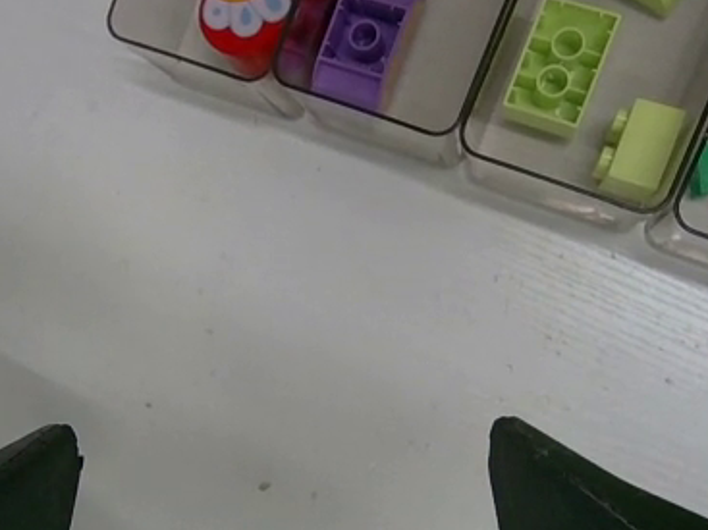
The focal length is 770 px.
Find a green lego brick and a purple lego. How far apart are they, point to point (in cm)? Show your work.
Green lego brick: pixel (564, 54), depth ≈ 31.5 cm
Purple lego: pixel (371, 24), depth ≈ 32.4 cm
Gap across the image ≈ 8.1 cm
Depth gap = 32.4 - 31.5 = 0.9 cm
Total distance = √(gap across the image² + depth gap²) = √(8.1² + 0.9²) = 8.1 cm
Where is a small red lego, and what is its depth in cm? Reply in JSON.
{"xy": [247, 0], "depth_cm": 32.9}
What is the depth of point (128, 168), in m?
0.38
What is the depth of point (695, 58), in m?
0.31
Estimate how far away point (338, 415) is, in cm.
35.3
